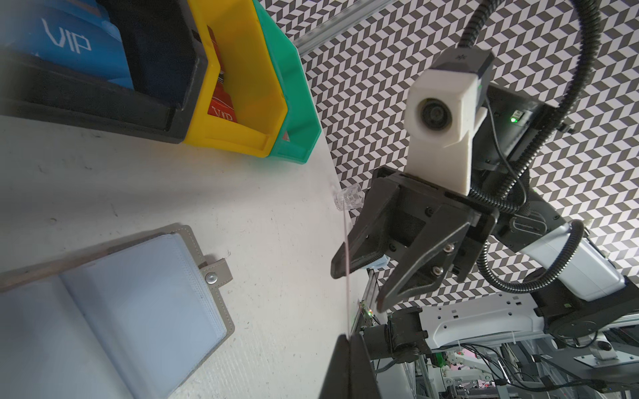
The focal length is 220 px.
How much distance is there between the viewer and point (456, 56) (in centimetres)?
13.1

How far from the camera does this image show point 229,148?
240 millimetres

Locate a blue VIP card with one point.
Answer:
[69,37]

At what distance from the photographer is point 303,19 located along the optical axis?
0.638 meters

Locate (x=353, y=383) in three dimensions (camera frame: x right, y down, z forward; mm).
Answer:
(3, 43, 62)

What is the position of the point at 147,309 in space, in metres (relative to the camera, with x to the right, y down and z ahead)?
(-0.130, 0.058, 0.149)

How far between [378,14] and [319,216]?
2.051 feet

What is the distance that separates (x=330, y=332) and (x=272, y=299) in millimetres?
166

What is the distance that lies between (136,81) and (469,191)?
0.914ft

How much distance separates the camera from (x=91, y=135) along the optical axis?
0.512 ft

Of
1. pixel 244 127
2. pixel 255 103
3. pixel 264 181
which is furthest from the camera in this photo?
pixel 264 181

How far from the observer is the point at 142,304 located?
0.148 m

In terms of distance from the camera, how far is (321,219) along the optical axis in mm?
501

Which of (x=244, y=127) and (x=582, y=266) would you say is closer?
(x=244, y=127)

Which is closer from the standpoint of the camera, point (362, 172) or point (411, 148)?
point (411, 148)

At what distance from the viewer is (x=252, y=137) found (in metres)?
0.265

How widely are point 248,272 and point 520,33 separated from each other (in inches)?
34.15

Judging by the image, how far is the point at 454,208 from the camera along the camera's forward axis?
155mm
